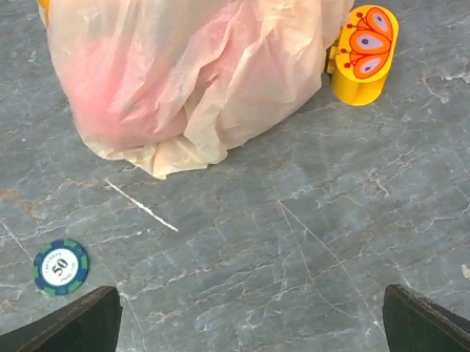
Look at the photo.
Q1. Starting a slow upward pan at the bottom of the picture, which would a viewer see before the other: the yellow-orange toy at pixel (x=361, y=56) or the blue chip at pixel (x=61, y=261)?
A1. the blue chip

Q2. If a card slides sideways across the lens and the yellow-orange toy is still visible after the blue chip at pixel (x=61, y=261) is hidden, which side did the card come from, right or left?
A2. left

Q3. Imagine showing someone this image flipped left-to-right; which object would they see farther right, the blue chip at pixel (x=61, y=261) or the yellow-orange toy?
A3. the blue chip

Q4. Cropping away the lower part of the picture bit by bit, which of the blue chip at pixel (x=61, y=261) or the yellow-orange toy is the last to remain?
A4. the yellow-orange toy

